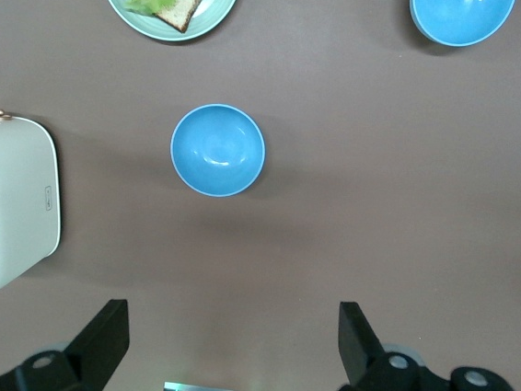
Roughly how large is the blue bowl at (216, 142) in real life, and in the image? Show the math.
Physical size ≈ 13.6 cm
Edge pixels: (170, 150), (264, 150)
Size in the image = 264 - 170 = 94 px
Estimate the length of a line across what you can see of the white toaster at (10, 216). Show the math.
Physical size ≈ 23.6 cm
Edge pixels: (10, 116), (10, 281)
Size in the image = 281 - 116 = 165 px
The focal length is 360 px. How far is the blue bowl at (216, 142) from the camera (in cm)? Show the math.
Depth = focal length · physical size / size in the image = 360 · 13.6 / 94 = 52.1 cm
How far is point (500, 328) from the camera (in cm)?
63.0
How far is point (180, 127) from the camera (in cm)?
51.4
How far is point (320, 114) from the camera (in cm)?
54.9
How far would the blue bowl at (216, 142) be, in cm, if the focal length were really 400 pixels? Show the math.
Depth = focal length · physical size / size in the image = 400 · 13.6 / 94 = 57.9 cm
